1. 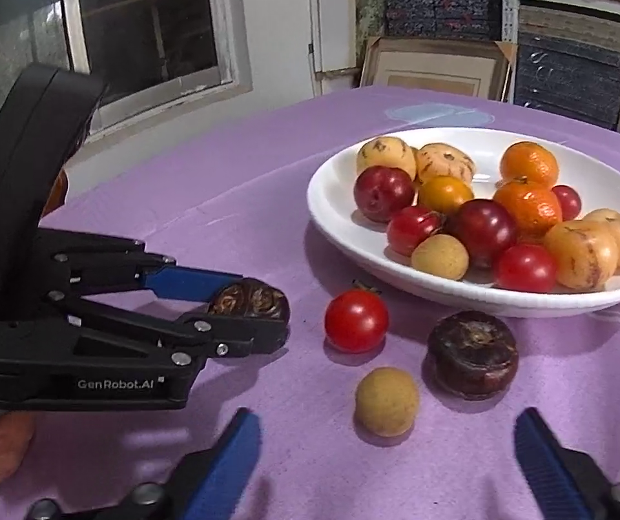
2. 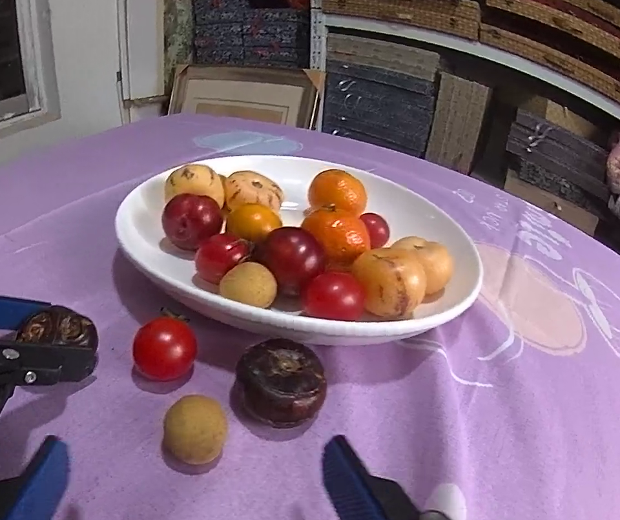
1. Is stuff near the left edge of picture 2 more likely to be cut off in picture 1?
no
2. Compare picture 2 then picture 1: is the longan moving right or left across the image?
right
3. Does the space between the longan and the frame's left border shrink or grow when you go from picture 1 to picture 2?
shrink
